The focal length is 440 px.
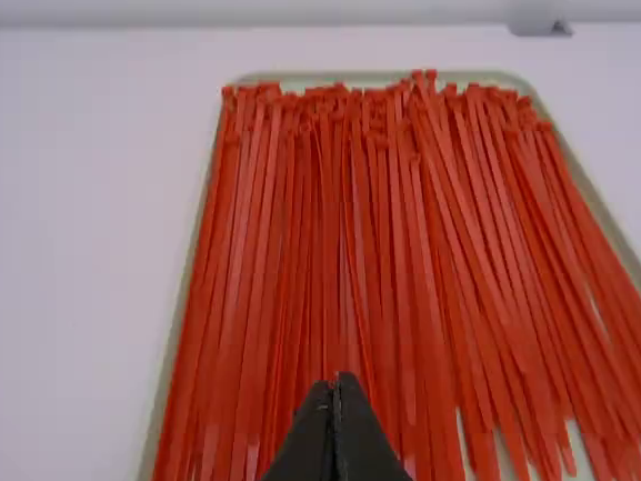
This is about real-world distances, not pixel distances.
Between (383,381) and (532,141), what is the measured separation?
0.729 feet

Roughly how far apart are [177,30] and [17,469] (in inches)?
16.47

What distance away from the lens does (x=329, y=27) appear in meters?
0.491

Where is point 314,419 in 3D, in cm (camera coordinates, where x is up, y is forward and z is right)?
(-3.0, 7.1, -0.1)

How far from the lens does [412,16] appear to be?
48.5 cm

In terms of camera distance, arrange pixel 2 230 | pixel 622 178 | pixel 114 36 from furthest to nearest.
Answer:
pixel 114 36 > pixel 622 178 > pixel 2 230

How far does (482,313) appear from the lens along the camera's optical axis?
0.227 meters

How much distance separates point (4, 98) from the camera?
37.0 centimetres

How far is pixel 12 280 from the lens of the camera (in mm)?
248

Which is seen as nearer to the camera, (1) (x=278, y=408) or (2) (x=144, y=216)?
(1) (x=278, y=408)

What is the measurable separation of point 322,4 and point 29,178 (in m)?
0.343

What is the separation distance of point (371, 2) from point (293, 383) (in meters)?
0.432

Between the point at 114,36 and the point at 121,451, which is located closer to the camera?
the point at 121,451

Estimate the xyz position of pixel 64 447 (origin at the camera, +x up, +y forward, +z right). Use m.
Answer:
(-0.090, 0.190, -0.111)

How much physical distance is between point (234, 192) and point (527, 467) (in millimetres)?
219

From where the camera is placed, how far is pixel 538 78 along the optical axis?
0.392m

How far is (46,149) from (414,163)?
0.888 ft

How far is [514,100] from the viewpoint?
35.8cm

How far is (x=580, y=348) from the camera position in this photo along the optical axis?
0.215 metres

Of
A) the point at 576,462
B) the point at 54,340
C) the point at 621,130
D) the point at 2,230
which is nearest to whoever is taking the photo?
the point at 576,462

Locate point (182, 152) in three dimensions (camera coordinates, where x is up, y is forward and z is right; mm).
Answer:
(64, 322, -101)

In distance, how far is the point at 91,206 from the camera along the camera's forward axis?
0.286 meters

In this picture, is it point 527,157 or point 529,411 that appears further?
point 527,157
